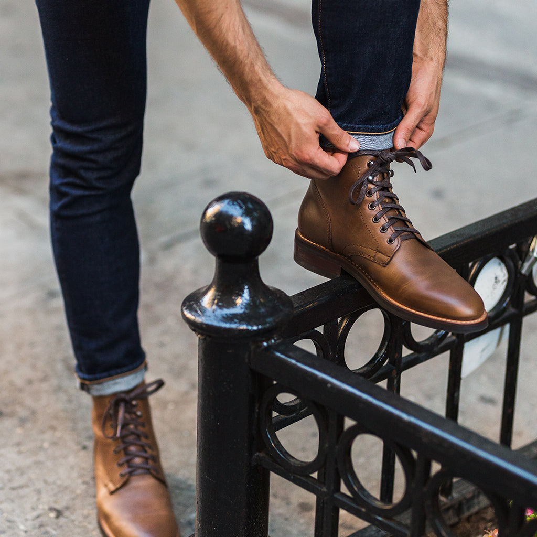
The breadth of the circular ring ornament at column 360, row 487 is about 0.11 m.
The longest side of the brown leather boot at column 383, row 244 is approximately 0.29 m.
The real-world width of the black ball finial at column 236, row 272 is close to 0.12 m.
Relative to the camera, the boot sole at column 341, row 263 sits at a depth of 1.63 m.
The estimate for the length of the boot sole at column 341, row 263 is 0.28 m.
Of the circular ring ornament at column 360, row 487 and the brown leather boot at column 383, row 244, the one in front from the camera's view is the circular ring ornament.
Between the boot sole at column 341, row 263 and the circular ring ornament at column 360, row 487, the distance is 0.39 m.
